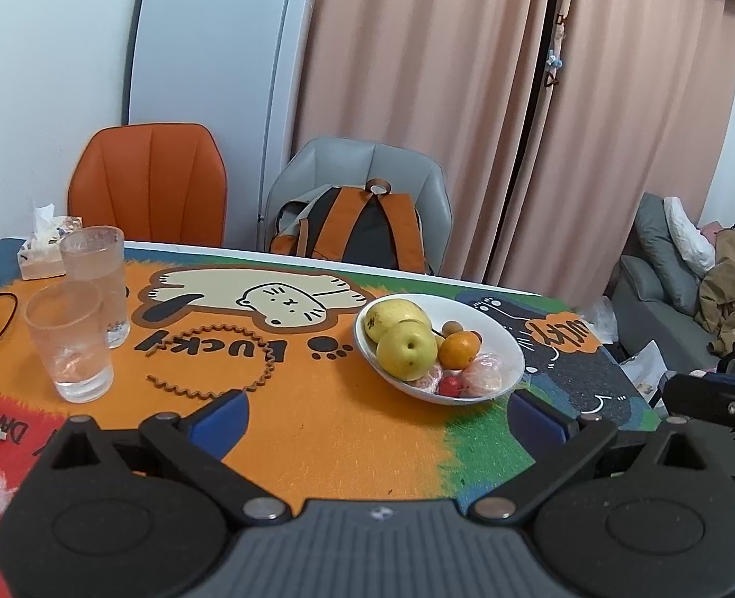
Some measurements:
[INFO] lens-to-surface at (x=478, y=228) distance (m): 1.79
[INFO] the surface at (x=583, y=126) depth estimate (m): 1.54
[INFO] the surface at (x=654, y=32) depth (m): 1.26
